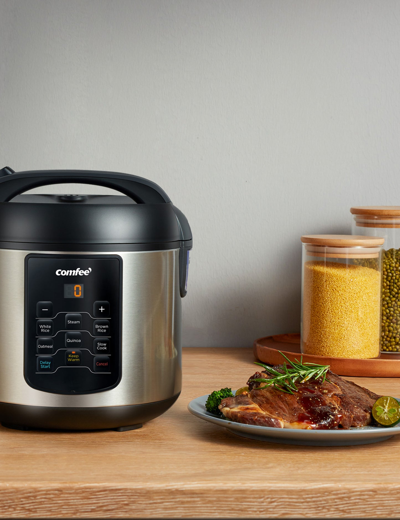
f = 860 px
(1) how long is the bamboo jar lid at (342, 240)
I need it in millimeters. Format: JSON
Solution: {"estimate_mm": 114}
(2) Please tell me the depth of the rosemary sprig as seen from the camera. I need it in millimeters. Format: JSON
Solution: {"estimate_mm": 912}
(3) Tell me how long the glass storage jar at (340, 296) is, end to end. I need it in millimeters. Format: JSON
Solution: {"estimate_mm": 166}
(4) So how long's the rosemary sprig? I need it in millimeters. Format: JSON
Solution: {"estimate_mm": 83}
